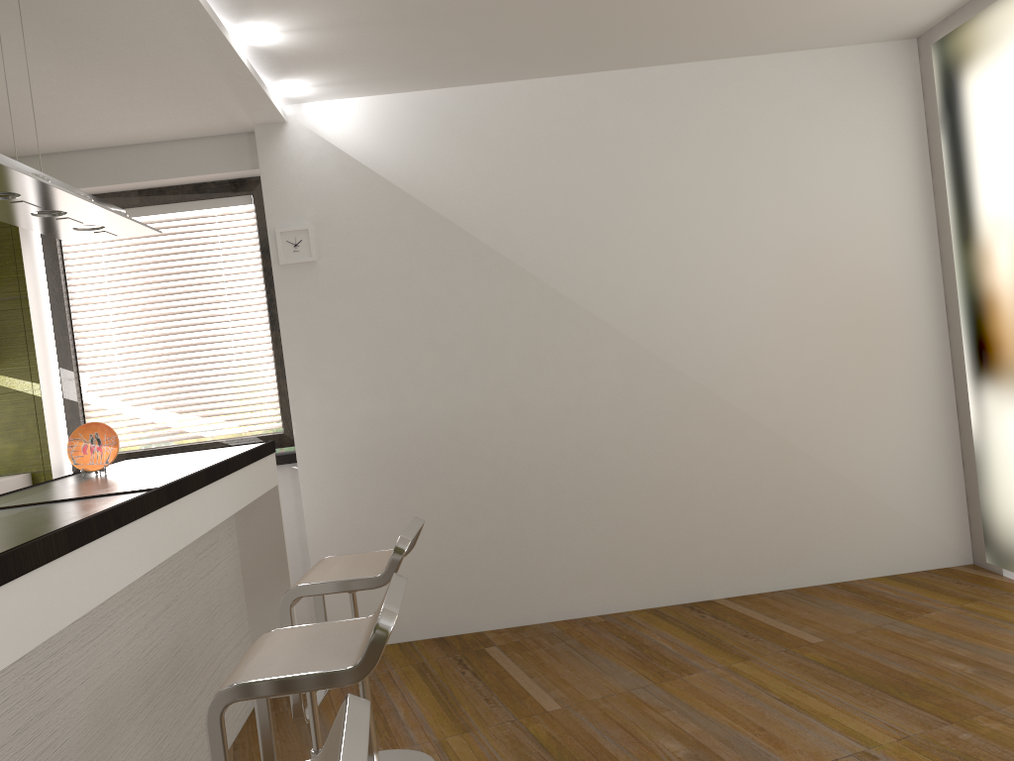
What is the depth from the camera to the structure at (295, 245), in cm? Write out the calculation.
Edges: (277, 246), (315, 242)
Real span parallel to the image plane: about 19.1 cm
Span in pixels = sqrt((315 - 277)^2 + (246 - 242)^2) = 38 px
Focal length: about 880 px
Distance from the camera = focal length * real span / span in pixels = 880 * 19.1 / 38 = 442.3 cm
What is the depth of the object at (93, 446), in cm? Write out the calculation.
Edges: (66, 447), (119, 447)
Real span parallel to the image plane: about 19.1 cm
Span in pixels = 119 - 66 = 53 px
Distance from the camera = focal length * real span / span in pixels = 880 * 19.1 / 53 = 317.1 cm
